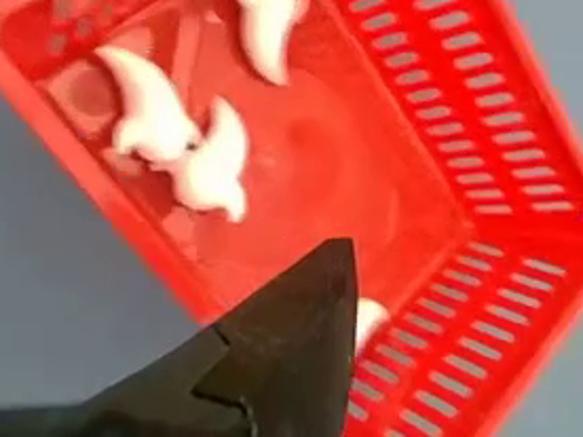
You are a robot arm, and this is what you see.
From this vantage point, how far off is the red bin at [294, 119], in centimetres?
21.0
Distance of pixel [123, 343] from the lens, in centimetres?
19.6
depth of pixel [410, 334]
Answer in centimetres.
22.2
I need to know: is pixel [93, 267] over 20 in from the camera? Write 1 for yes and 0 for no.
0
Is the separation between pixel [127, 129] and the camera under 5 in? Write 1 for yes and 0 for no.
0
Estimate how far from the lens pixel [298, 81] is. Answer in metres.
0.210
